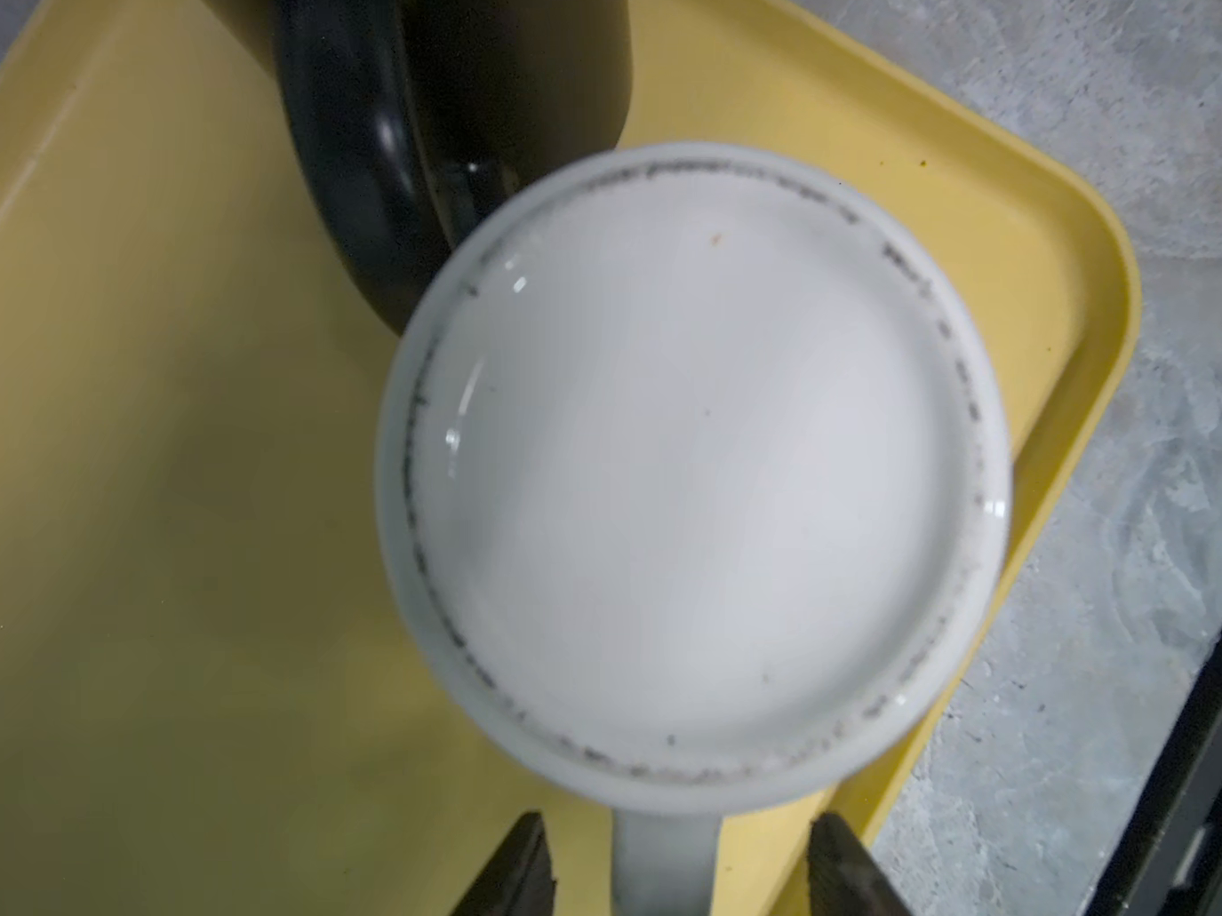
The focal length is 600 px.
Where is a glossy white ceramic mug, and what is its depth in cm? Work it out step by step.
Pixel: (691, 467)
Endpoints: (500, 209), (886, 750)
Apparent size = sqrt((886 - 500)**2 + (750 - 209)**2) = 665 px
Real size ~ 7.8 cm
Distance from the camera = focal length * real size / apparent size = 600 * 7.8 / 665 = 7.0 cm
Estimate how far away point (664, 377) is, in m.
0.073
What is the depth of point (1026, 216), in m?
0.154
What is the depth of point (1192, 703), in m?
0.153
